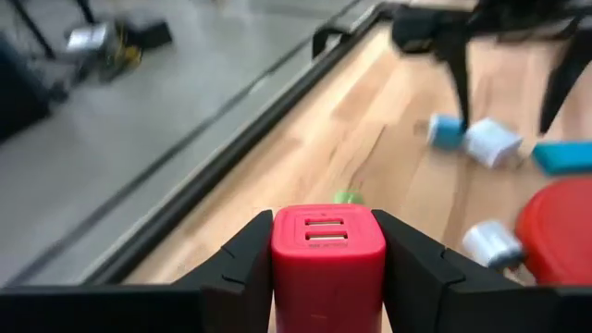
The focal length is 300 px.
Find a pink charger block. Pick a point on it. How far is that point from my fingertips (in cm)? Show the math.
Where the fingertips would meet: at (326, 221), depth ≈ 11.0 cm
Pink charger block: at (328, 264), depth ≈ 7.5 cm
Forward = object depth - fingertip depth = 7.5 - 11.0 = -3.5 cm
Right of the fingertips ≈ -0.3 cm
Down from the fingertips ≈ 0.5 cm
Straight-line distance = sqrt(forward^2 + right^2 + down^2) = sqrt((-3.5)^2 + (-0.3)^2 + 0.5^2) = 3.5 cm
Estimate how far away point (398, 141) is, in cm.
36.1
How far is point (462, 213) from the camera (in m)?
0.282
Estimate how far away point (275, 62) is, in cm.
233.4
